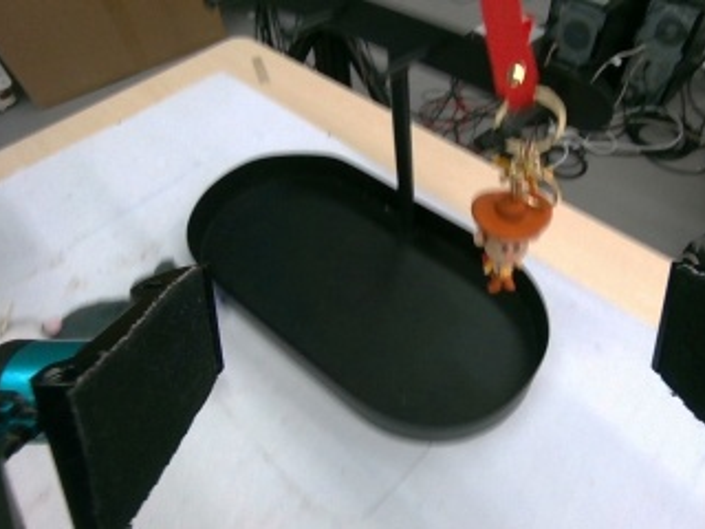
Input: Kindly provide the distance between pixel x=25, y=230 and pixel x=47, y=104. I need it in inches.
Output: 58.3
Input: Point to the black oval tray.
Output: x=283, y=236
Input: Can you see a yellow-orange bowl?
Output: Nope.
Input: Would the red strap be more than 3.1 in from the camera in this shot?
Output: Yep.
